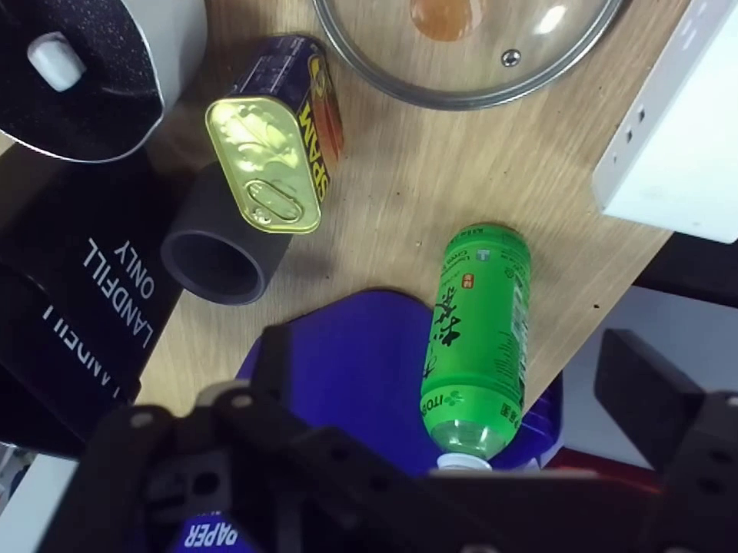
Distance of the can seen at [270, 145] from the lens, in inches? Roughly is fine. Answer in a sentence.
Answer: The depth of the can seen at [270, 145] is 12 in.
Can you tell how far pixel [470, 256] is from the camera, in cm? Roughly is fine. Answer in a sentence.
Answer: Pixel [470, 256] lies at roughly 40 cm from the camera.
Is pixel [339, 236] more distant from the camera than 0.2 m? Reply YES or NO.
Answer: YES
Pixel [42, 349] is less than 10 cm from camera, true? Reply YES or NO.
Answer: NO
